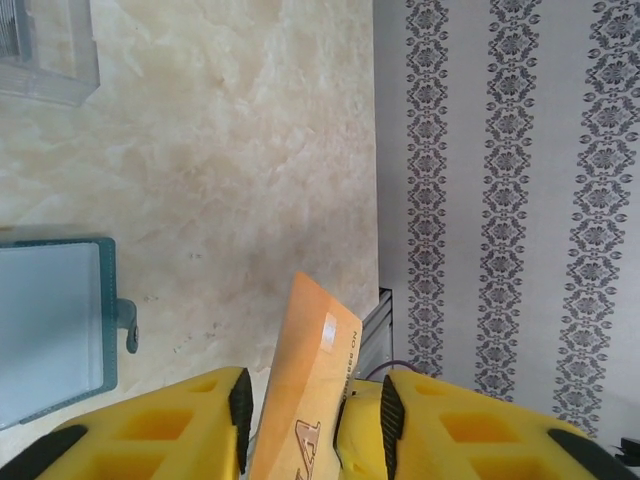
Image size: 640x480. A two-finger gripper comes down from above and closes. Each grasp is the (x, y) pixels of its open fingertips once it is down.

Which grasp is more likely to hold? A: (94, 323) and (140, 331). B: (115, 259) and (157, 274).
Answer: A

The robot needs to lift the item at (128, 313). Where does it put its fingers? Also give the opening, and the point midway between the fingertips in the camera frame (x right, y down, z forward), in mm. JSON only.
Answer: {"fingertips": [[100, 317], [139, 330]], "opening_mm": 33, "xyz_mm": [-128, 54, 260]}

